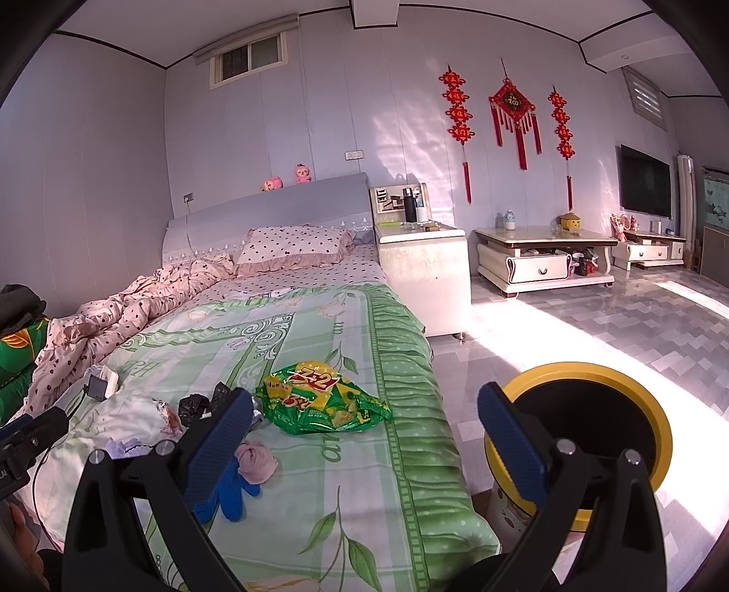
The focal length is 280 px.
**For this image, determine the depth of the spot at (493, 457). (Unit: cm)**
24.9 centimetres.

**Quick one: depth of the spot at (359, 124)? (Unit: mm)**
2098 millimetres.

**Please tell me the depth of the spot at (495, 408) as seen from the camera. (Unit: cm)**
9.3 centimetres.

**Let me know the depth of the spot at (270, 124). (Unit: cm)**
208.5 centimetres.

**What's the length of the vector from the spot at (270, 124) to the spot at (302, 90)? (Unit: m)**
0.442 metres.

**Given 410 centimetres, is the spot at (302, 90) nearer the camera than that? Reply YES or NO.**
YES.

